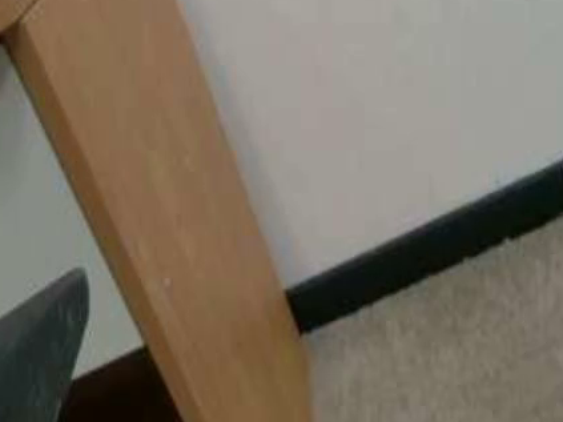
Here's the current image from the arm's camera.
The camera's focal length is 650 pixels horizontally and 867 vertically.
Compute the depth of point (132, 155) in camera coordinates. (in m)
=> about 0.423 metres
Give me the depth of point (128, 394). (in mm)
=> about 765 millimetres
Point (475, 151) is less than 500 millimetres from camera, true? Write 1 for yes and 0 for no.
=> 0
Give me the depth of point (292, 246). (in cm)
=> about 80.6 centimetres
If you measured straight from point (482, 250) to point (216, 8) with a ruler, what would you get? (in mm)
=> about 401 millimetres
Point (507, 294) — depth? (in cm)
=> about 73.7 centimetres
